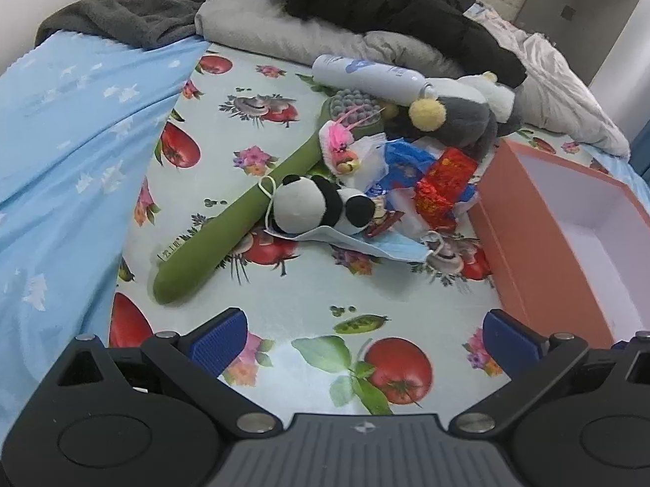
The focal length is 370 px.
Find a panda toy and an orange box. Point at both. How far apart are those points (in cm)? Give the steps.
Panda toy: pixel (305, 204), depth ≈ 37.7 cm
Orange box: pixel (572, 222), depth ≈ 60.8 cm
Offset in the image plane ≈ 43.9 cm
Depth offset = 60.8 - 37.7 = 23.1 cm
Straight-line distance = √(offset in the image plane² + depth offset²) = √(43.9² + 23.1²) = 49.6 cm
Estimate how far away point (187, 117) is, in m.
0.455
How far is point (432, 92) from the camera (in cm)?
52.9
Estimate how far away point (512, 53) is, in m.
0.722
